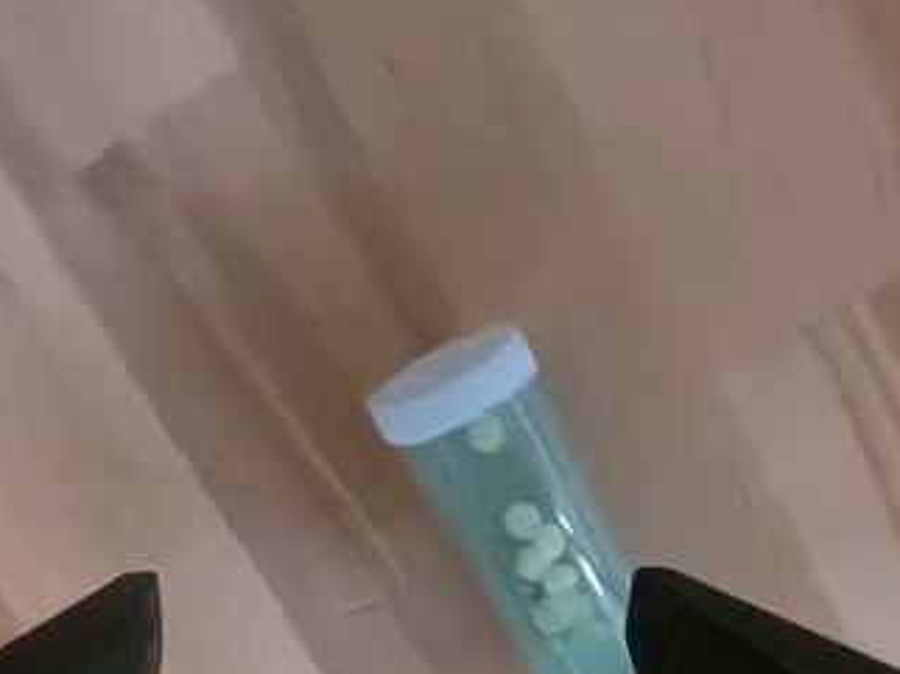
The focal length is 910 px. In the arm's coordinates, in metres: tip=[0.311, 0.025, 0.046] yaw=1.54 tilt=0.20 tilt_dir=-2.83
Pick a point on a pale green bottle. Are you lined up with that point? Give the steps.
Pale green bottle: pixel (524, 529)
Spot straight below the gripper: (402, 500)
Gap right in the image ≈ 0.022 m
Gap up in the image ≈ -0.004 m
Image right, in the arm's axes = (cos(yaw), sin(yaw)) = (cos(1.54), sin(1.54)) = (0.031, 1.000)
Image up, in the arm's axes = (-sin(yaw), cos(yaw)) = (-1.000, 0.031)
Move = gap right * image right + gap up * image up = 0.022 * (0.031, 1.000) + (-0.004) * (-1.000, 0.031) = (0.005, 0.022) m
New position = tip + move = (0.311, 0.025) + (0.005, 0.022) = (0.316, 0.047) m
Distance to move = sqrt(0.005^2 + 0.022^2) = 0.023 m
Lined up (within 0.02 m)? 0.023 >= 0.02, so no
